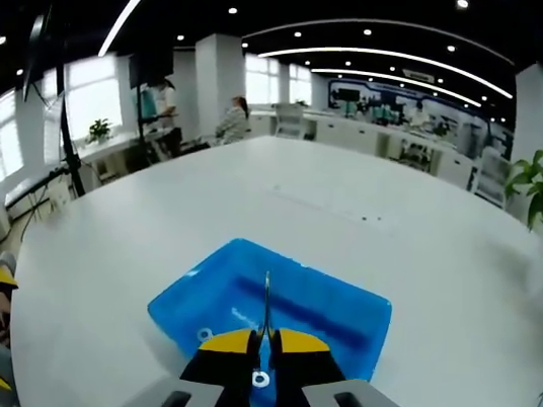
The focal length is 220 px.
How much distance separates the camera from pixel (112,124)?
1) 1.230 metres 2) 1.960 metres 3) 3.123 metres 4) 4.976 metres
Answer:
3)
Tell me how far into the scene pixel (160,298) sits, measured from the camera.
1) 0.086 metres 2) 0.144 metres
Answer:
2)
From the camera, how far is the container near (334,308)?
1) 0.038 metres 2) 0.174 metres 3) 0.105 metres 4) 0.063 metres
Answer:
2)
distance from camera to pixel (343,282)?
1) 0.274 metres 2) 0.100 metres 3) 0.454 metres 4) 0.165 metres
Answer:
4)
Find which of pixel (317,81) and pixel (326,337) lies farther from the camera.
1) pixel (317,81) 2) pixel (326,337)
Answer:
1)
